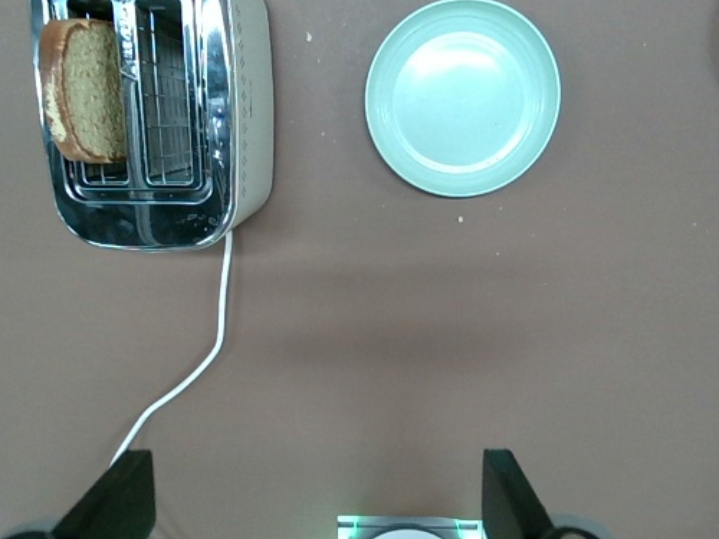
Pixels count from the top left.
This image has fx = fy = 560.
Which side would I find the toaster on relative to my fingers, left or right?
A: right
B: left
-> B
To aim at the slice at pixel [78, 51], where should the TCP go, across and up or down?
A: right: 18.9 cm, up: 18.4 cm
B: right: 18.9 cm, down: 18.4 cm
C: left: 18.9 cm, up: 18.4 cm
D: left: 18.9 cm, down: 18.4 cm
-> C
How much approach distance remains between the fingertips and the toaster?
A: 26.6 cm
B: 16.5 cm
C: 42.8 cm
D: 68.9 cm
-> A
How far away along the pointing direction is the slice at pixel [78, 51] from the gripper fingertips?
A: 24.9 cm
B: 92.9 cm
C: 12.9 cm
D: 48.1 cm
-> A
In the camera on the hand, the toaster is how much up or down from the gripper center line?
A: down: 21.4 cm
B: up: 21.4 cm
-> B
